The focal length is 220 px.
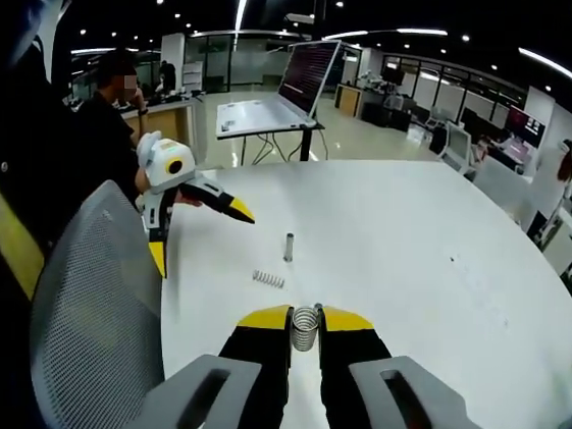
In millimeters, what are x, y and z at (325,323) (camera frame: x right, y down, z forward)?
(18, 52, 93)

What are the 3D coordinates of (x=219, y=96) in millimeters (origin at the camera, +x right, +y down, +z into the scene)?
(-1925, -3322, 5243)

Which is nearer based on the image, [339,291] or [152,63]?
[339,291]

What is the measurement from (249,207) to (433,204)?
54.2cm

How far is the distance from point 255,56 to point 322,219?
615.5cm

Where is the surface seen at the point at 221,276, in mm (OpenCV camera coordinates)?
(-107, 102, 336)

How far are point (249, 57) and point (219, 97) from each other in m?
1.400

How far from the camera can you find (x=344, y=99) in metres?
4.669

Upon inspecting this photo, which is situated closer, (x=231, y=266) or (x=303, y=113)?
(x=231, y=266)

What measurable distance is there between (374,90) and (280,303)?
17.891 ft

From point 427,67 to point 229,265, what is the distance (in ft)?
22.076

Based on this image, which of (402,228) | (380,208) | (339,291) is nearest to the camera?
(339,291)

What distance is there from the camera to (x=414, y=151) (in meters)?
3.371

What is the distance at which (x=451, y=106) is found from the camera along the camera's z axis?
392.1cm

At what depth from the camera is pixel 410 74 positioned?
14.547 ft

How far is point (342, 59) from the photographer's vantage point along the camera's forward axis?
4.872m

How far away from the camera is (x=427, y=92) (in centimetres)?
428.3

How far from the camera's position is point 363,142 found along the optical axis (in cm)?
333.1

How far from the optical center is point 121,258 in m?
0.264

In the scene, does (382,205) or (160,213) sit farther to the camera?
(382,205)

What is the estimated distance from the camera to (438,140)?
339.7cm

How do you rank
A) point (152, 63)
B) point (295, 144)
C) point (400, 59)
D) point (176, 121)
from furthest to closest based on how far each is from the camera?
point (400, 59)
point (152, 63)
point (295, 144)
point (176, 121)

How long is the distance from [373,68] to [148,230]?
275.26 inches
